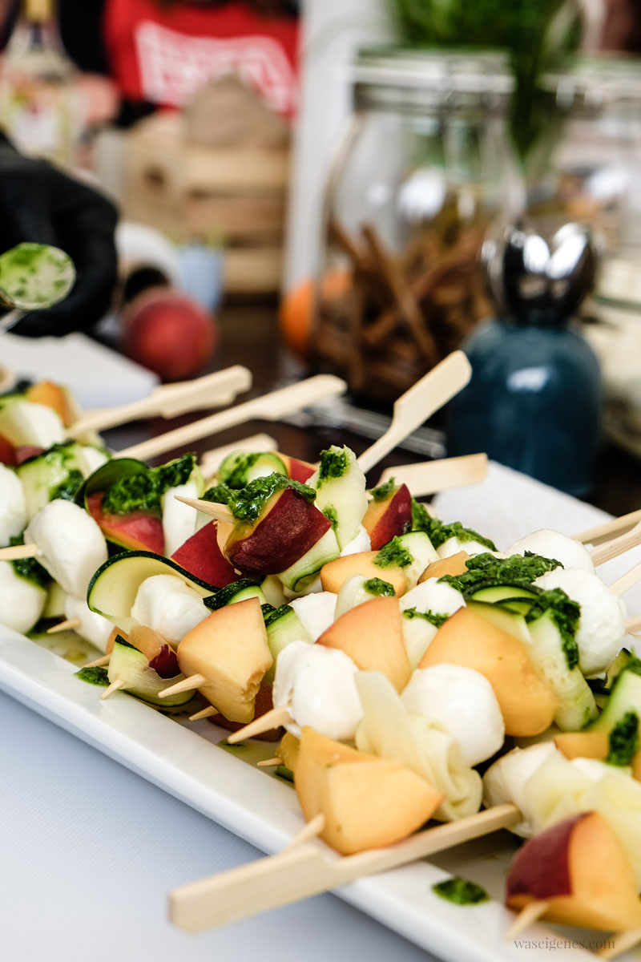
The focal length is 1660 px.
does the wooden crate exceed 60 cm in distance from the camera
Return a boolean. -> true
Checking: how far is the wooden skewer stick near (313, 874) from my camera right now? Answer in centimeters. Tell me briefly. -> 47.1 cm or so.
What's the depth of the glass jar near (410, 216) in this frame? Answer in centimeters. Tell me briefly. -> 97.1 cm from the camera.
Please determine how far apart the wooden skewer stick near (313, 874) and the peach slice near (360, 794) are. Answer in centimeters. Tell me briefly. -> ~3.0 cm
